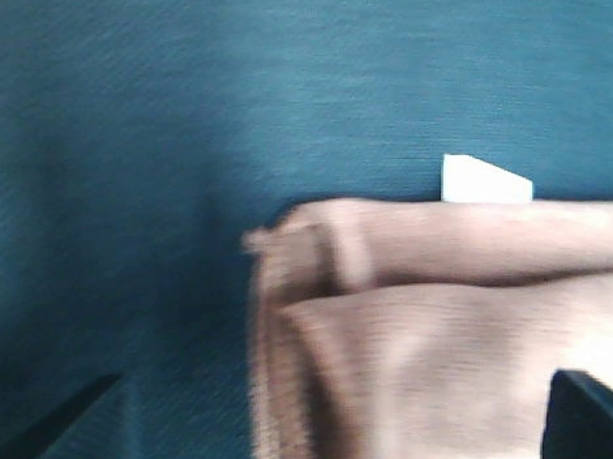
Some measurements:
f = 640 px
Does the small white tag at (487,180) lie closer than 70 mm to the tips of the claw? no
